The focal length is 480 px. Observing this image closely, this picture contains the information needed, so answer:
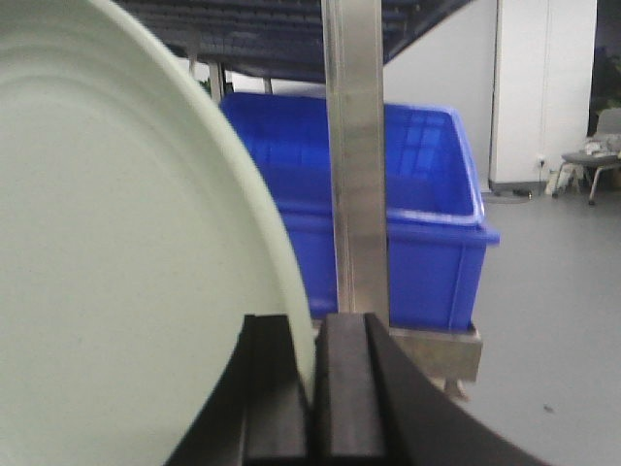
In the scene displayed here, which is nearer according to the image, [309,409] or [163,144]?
[309,409]

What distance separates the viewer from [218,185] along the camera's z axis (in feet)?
0.402

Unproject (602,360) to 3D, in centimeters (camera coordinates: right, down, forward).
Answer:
(115.2, 57.0, 191.0)

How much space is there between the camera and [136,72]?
0.125m

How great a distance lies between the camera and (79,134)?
145 mm

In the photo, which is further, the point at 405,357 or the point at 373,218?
the point at 373,218

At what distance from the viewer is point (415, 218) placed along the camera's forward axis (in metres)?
0.626

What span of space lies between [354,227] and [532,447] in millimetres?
1314

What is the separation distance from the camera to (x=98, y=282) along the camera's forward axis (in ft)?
0.507

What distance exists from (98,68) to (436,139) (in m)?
0.799

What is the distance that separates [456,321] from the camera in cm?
66.7

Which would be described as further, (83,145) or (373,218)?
(373,218)

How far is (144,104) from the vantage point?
0.131m

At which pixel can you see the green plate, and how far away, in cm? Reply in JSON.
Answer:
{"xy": [115, 252], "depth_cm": 15.0}

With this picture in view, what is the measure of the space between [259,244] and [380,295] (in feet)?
1.627

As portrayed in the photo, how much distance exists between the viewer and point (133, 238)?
0.147 meters

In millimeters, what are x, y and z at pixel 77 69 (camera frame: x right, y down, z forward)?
(-67, -42, 139)

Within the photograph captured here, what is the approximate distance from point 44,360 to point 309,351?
0.376 feet
